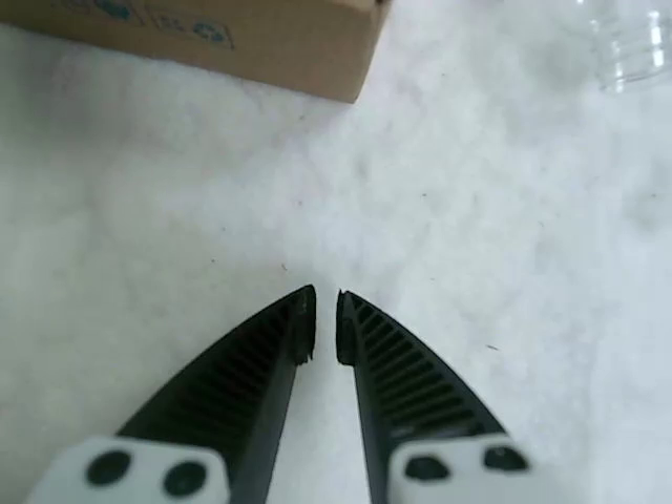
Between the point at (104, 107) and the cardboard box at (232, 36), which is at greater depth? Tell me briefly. the point at (104, 107)
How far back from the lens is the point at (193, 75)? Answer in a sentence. Its depth is about 16.4 cm.
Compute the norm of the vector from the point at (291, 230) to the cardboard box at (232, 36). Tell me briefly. 6.2 cm or so.
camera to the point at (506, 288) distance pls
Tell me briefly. Estimated at 16.4 cm.
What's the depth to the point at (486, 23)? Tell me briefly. Close to 17.1 cm.
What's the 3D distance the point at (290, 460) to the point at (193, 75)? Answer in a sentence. It comes to 13.4 cm.
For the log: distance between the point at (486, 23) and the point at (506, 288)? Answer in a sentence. I'd say 9.5 cm.
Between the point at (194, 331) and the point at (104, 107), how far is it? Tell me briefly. Somewhere around 8.2 cm.
